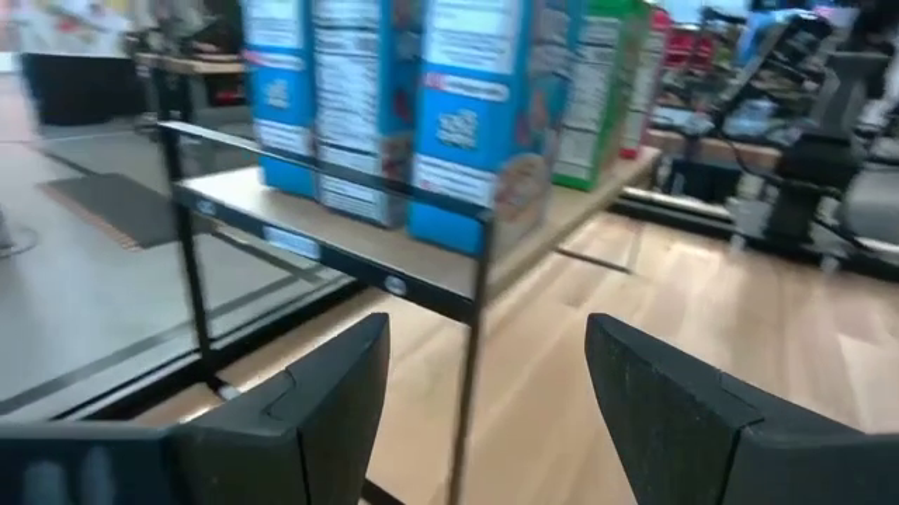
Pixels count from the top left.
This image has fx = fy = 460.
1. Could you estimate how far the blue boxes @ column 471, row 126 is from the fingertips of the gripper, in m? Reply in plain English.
The straight-line distance between the gripper tips and the blue boxes @ column 471, row 126 is 0.089 meters.
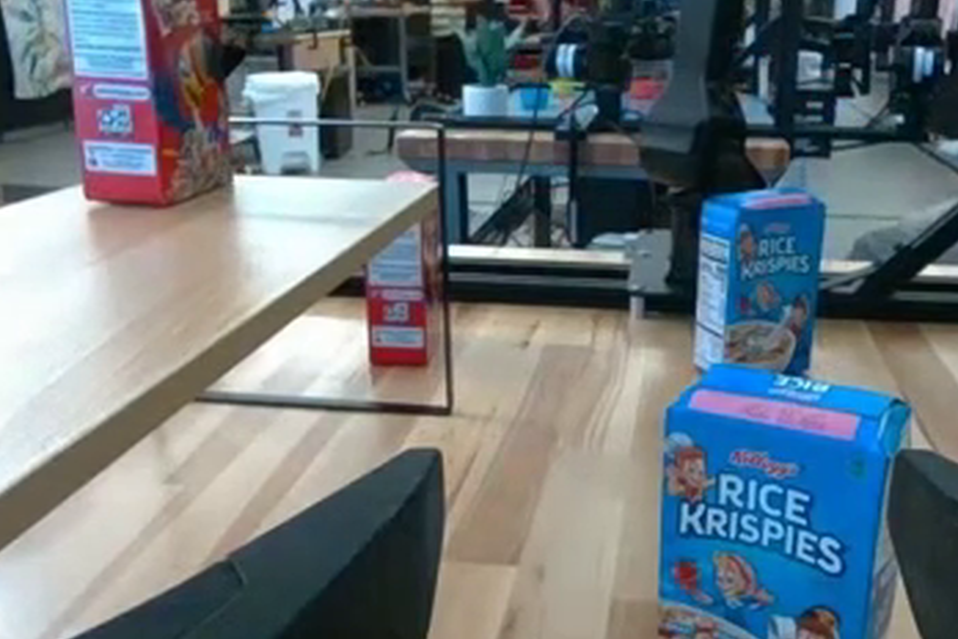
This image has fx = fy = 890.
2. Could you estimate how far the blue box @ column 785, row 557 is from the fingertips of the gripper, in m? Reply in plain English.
The straight-line distance between the gripper tips and the blue box @ column 785, row 557 is 0.197 meters.
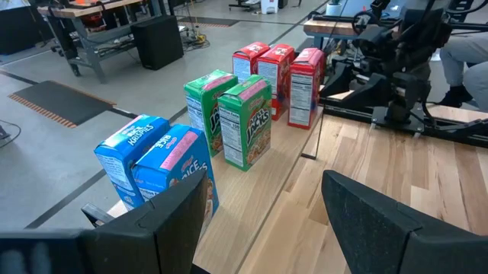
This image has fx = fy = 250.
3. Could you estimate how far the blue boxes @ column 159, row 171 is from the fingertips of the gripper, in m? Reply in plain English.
The straight-line distance between the gripper tips and the blue boxes @ column 159, row 171 is 0.136 meters.
